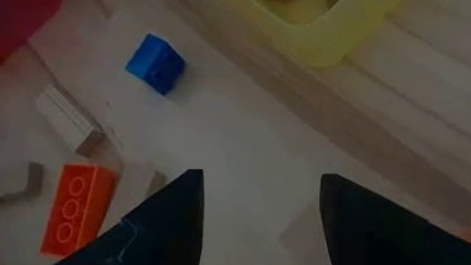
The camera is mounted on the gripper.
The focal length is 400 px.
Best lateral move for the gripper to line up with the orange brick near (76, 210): left.
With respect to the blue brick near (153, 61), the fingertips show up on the right side of the frame.
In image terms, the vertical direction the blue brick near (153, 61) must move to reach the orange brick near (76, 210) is down.
